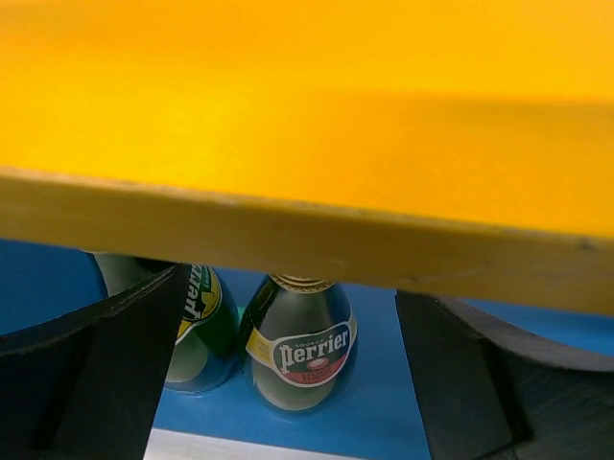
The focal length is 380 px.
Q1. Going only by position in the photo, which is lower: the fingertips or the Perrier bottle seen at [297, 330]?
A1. The Perrier bottle seen at [297, 330].

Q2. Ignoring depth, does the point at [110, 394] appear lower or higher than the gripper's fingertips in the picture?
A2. Lower.

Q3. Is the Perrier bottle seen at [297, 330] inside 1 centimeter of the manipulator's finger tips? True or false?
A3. False.

